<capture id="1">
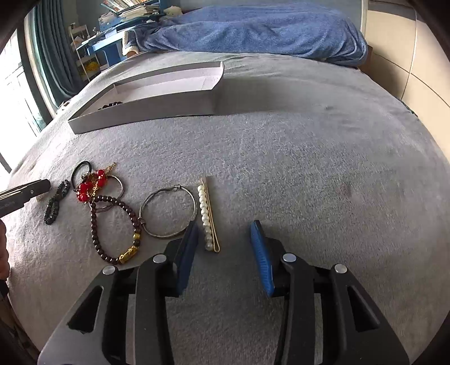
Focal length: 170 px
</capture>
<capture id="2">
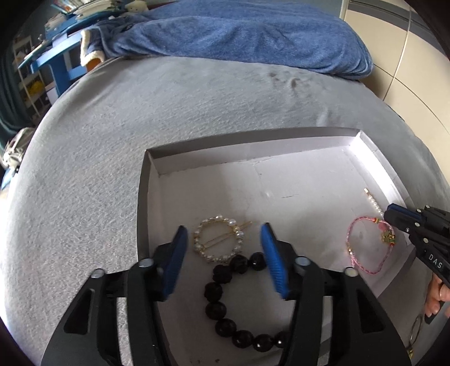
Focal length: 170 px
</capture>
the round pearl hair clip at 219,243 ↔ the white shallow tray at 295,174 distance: 4.4 inches.
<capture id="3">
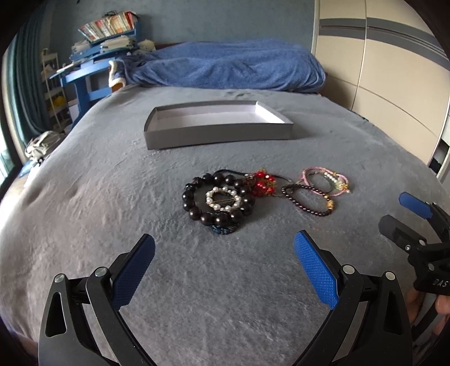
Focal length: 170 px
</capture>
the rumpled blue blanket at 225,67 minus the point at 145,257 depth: 29.9 inches.
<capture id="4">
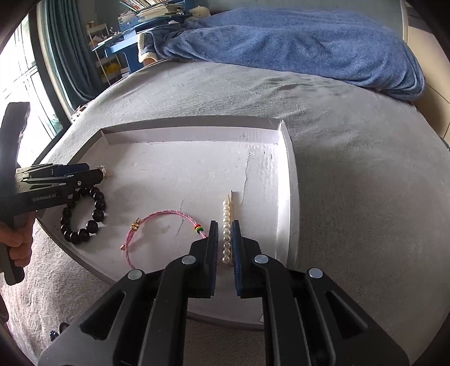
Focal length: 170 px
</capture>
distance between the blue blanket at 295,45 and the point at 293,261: 29.0 inches.
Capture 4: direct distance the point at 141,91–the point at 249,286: 22.8 inches.
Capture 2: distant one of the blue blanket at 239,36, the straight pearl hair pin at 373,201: The blue blanket.
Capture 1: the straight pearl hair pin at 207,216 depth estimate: 5.0 inches.
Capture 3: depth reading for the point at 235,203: 7.4 inches.
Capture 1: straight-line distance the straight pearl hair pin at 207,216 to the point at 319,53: 35.4 inches.
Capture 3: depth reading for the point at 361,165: 11.6 inches.
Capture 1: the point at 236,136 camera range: 7.4 inches.
